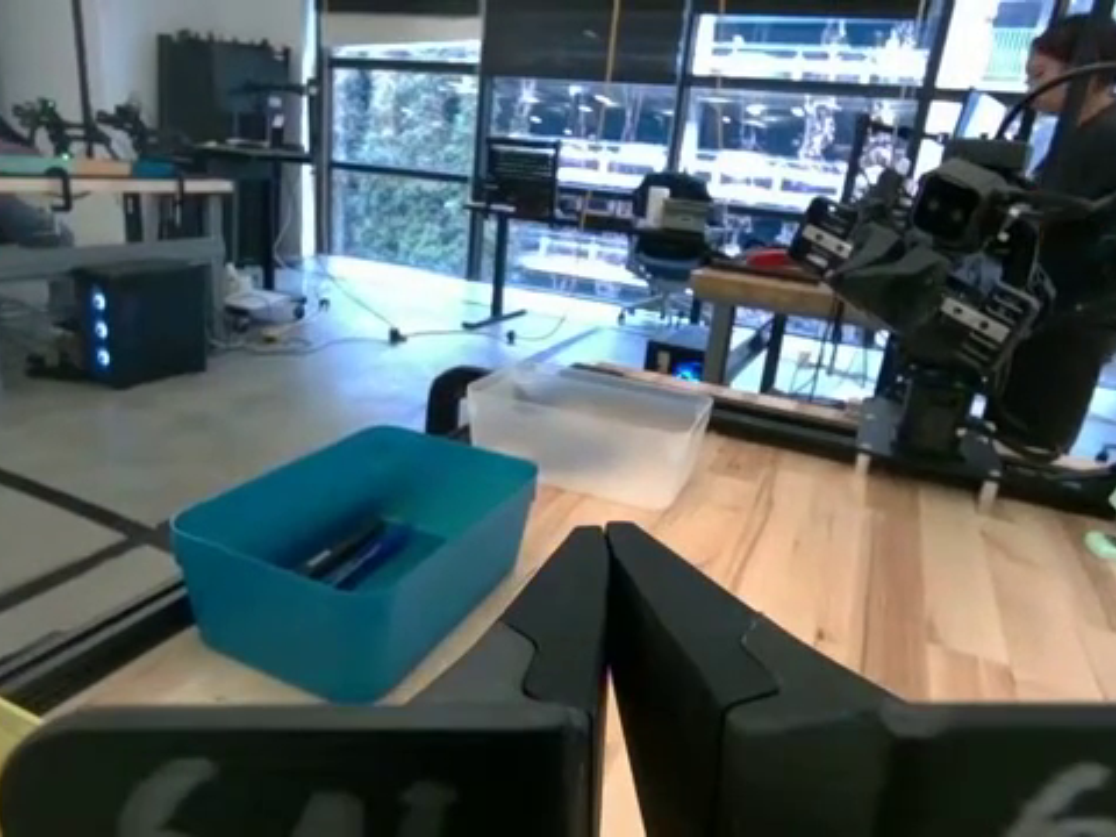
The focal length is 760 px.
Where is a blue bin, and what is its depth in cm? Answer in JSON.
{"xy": [340, 640], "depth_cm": 31.8}
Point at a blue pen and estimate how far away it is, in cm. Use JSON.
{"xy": [387, 545], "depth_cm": 48.1}
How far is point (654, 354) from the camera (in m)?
2.744
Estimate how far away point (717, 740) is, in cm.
6.0
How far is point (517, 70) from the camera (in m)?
4.375
